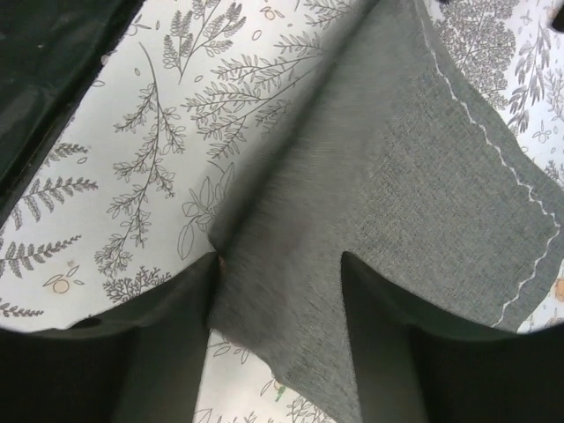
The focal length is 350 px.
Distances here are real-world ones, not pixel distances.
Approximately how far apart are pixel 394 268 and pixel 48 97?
23.1cm

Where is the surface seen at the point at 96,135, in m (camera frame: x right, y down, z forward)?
(-0.101, -0.044, 0.187)

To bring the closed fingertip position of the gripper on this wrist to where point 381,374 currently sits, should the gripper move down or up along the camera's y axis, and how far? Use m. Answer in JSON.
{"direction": "down", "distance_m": 0.021}

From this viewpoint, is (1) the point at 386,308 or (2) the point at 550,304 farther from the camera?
(2) the point at 550,304

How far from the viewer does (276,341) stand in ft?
0.634

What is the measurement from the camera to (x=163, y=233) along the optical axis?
19.8cm

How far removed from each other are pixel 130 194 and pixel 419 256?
0.636 feet

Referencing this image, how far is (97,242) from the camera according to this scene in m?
0.187

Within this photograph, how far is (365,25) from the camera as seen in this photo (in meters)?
0.233

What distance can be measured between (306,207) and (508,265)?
183 mm

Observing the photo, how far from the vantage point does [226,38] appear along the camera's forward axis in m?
0.209

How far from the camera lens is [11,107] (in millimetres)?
176

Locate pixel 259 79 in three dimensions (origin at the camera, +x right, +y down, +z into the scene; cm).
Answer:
(-1.4, -8.4, 21.5)

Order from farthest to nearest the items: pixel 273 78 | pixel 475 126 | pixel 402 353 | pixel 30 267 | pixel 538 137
pixel 538 137
pixel 475 126
pixel 273 78
pixel 30 267
pixel 402 353

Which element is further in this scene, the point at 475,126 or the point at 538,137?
the point at 538,137

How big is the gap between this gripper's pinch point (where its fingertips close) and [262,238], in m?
0.053

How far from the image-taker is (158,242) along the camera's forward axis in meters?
0.197

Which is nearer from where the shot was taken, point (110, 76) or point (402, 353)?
point (402, 353)

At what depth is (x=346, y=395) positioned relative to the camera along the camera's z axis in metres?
0.215

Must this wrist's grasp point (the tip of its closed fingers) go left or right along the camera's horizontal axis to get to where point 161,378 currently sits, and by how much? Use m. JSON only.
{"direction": "left", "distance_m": 0.026}

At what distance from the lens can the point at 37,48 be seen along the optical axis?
0.180m

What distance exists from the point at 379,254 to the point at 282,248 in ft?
0.241

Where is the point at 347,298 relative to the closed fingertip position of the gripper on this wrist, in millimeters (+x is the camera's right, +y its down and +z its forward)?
(26, 12, -19)

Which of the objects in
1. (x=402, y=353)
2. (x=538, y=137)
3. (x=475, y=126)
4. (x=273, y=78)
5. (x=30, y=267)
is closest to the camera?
(x=402, y=353)

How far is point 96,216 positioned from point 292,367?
0.139 m

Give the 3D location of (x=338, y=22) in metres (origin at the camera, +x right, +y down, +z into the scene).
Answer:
(0.038, -0.130, 0.232)

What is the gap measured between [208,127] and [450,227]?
18.8 centimetres
